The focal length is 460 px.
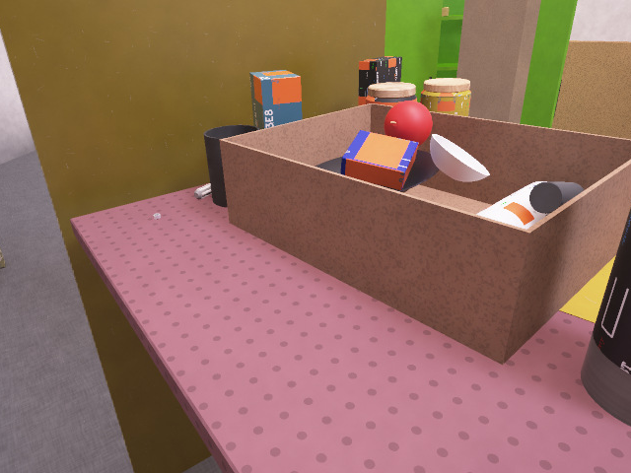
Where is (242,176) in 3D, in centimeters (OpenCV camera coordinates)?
(-9.5, -7.6, 58.0)

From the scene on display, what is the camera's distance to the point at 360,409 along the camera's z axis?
343mm

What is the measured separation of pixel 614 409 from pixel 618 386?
19 mm

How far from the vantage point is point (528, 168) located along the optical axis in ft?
2.019

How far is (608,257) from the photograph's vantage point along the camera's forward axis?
0.519m

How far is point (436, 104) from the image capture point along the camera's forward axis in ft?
2.766

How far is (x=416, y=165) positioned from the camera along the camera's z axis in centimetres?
61.5

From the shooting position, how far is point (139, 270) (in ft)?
1.744

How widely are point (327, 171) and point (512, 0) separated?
1592 mm

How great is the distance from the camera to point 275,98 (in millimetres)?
671

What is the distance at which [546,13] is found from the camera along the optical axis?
2.029 m

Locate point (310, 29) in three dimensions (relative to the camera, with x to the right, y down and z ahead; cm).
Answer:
(-1.2, -40.8, 90.0)

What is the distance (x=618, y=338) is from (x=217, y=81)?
28.32 inches

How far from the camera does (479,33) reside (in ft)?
5.913

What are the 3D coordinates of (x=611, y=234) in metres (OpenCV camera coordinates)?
(0.306, -0.003, 0.494)

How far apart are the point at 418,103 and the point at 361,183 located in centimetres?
26.1
